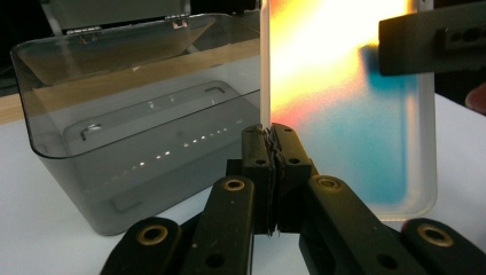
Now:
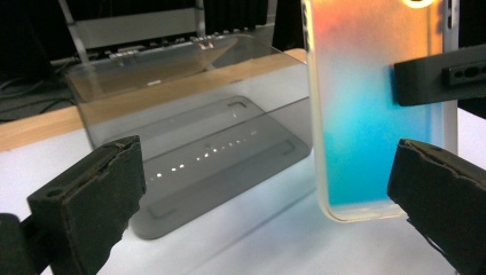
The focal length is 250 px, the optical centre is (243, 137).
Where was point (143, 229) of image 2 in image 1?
[103, 225]
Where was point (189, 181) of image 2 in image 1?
[152, 172]
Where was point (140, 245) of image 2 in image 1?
[98, 242]
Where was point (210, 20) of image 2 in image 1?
[196, 2]
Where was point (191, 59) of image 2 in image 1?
[164, 39]
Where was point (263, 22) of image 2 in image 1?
[251, 6]
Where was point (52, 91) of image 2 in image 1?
hidden
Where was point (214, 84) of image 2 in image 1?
[192, 67]
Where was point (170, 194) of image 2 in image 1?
[129, 186]
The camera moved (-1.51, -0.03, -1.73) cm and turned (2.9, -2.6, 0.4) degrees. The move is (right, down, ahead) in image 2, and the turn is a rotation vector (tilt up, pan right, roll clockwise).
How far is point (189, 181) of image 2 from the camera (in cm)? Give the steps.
In image 1: (152, 172)
Lens distortion: small
Corrected for the turn = (152, 172) rotated by (-2.9, 2.6, -0.4) degrees = (164, 185)
Shift in x = 164 − 189 = -25 px
Pixels from centre = 164 − 243 = -79 px
Depth = (focal length × move right − pixels from centre × move ahead) / shift = (250 × (-1.51) − (-79) × (-1.73)) / (-25) = (-377.5 − 136.67) / (-25) = -514.17 / (-25) = 20.6 cm
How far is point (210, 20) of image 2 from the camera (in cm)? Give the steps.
In image 1: (196, 2)
Lens distortion: small
Corrected for the turn = (196, 2) rotated by (-2.9, 2.6, -0.4) degrees = (208, 19)
Shift in x = 208 − 210 = -2 px, too small to triangulate
Depth by eye ≈ 224.1 cm
